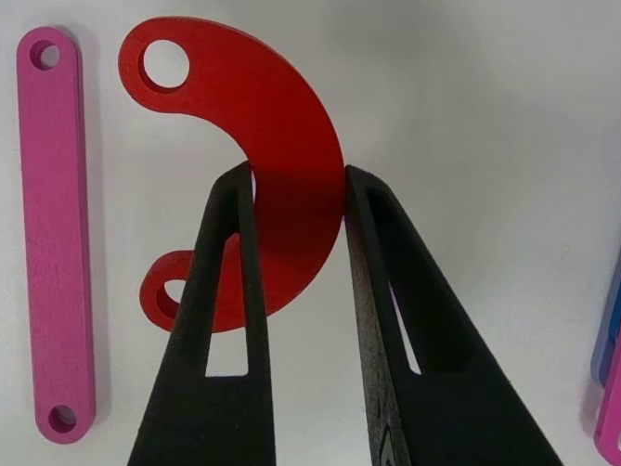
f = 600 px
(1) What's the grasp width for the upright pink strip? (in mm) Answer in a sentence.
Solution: The upright pink strip is approximately 20 millimetres in width.
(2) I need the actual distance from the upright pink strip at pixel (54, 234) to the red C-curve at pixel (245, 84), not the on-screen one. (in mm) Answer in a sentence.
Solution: The Euclidean distance from the upright pink strip to the red C-curve measures 93 millimetres.
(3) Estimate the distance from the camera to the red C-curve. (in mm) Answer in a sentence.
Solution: Judging by eye, the red C-curve is 121 millimetres from the camera.
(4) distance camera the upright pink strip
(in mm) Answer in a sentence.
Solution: In camera coordinates, the upright pink strip has a depth of 184 millimetres.
